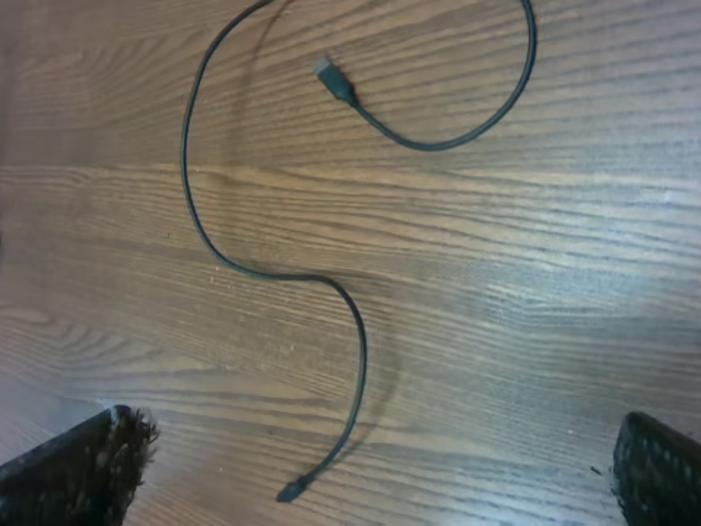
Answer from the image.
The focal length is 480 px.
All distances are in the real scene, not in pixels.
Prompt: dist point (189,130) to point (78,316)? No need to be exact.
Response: 23 cm

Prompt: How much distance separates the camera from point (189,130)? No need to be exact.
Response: 42 cm

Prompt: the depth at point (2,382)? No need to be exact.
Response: 59 cm

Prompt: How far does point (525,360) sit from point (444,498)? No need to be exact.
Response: 10 cm

